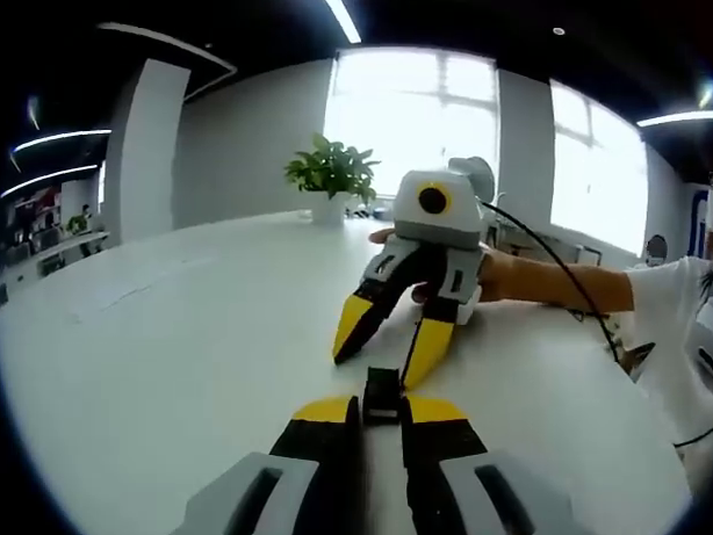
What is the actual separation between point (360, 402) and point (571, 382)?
0.543 ft

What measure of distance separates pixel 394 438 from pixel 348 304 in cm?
9.4

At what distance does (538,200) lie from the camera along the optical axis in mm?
1834

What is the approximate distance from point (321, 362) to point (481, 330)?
150 millimetres

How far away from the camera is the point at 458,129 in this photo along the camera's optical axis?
1969 mm

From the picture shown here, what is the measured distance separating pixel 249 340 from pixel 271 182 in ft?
8.469

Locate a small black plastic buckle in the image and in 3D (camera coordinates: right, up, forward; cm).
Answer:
(382, 393), at (1.3, -6.6, 11.6)

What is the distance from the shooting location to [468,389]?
13.0cm

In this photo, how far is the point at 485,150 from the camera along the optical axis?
194.8 centimetres

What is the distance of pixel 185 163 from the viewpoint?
2.470 meters

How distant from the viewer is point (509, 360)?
0.157m

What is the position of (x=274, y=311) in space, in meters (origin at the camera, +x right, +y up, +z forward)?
(-0.078, -0.041, 0.221)

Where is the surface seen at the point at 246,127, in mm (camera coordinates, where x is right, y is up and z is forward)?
(-1292, 1643, 2309)

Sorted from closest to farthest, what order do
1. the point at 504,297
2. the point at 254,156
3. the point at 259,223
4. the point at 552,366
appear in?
the point at 552,366
the point at 504,297
the point at 259,223
the point at 254,156

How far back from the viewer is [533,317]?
0.230 metres

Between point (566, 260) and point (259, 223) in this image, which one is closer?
point (259, 223)

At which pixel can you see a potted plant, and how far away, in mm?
(332, 176), 853 mm

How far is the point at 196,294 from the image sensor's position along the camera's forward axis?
242mm

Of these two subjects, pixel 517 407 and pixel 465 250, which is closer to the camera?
pixel 517 407

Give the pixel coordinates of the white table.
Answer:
(164, 362)
